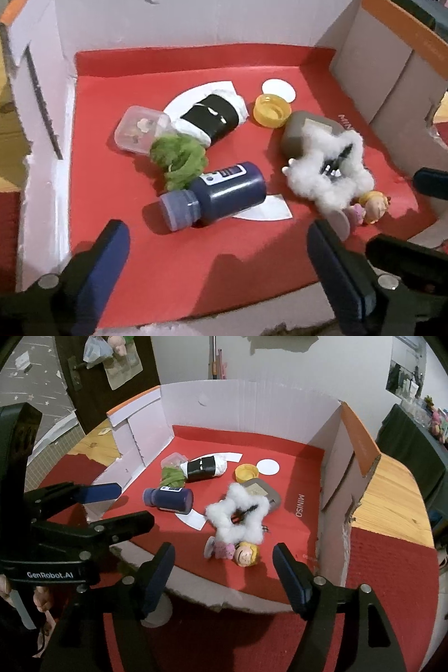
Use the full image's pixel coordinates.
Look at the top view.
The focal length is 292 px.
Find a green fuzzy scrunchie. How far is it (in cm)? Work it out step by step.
Location: (179, 158)
Edges: (160, 168), (204, 146)
Span in pixels = sqrt((204 - 160)**2 + (168 - 146)**2) = 49 px
True span ~ 3.0 cm
Depth = focal length * true span / span in pixels = 292 * 3.0 / 49 = 17.9 cm
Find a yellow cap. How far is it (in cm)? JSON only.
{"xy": [270, 110], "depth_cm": 23.8}
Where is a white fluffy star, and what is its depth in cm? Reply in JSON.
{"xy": [331, 172], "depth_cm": 19.5}
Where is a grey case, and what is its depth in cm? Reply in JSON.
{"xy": [295, 129], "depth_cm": 21.1}
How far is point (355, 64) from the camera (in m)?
0.273
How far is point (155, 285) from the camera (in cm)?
14.0
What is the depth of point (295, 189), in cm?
18.2
